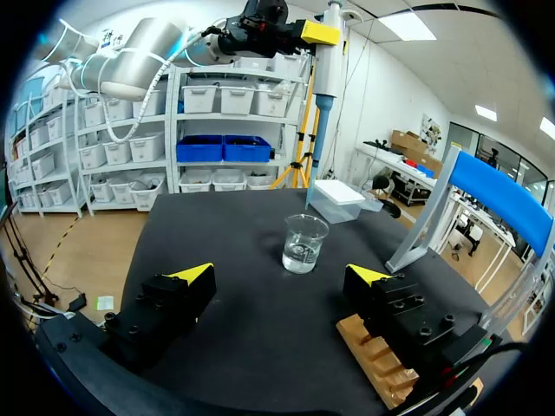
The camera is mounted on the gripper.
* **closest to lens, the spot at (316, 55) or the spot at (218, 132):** spot at (316, 55)
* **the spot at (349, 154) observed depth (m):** 2.6
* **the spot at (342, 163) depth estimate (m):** 2.7
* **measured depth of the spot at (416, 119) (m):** 2.8
